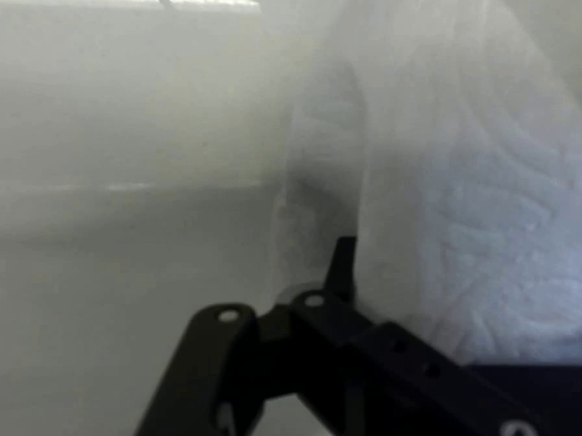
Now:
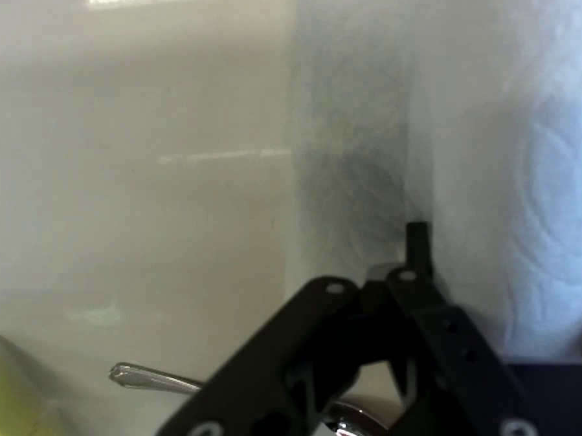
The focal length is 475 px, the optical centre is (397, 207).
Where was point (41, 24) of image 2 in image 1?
[64, 65]
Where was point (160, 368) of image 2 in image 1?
out of view
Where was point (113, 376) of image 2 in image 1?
out of view
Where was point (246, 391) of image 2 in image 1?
on the gripper
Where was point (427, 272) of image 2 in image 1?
on the gripper
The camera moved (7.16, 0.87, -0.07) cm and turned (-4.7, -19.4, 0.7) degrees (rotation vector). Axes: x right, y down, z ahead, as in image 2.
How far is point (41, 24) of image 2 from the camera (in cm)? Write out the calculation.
Match in image 1: (64, 65)
Lens distortion: small
Without the rotation = (64, 65) rotated by (4.7, 19.4, -0.7) degrees = (257, 49)
Disparity in x = 257 − 41 = 216 px
Pixels from centre = 257 − 397 = -140 px
Depth = (focal length × move right − pixels from centre × move ahead) / disparity = (475 × 7.16 − (-140) × (-0.07)) / 216 = (3401 − 9.8) / 216 = 3391.2 / 216 = 15.7 cm
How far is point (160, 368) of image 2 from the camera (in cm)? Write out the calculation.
Match in image 1: out of view, so can't triangulate
Estimated depth ≈ 26.1 cm
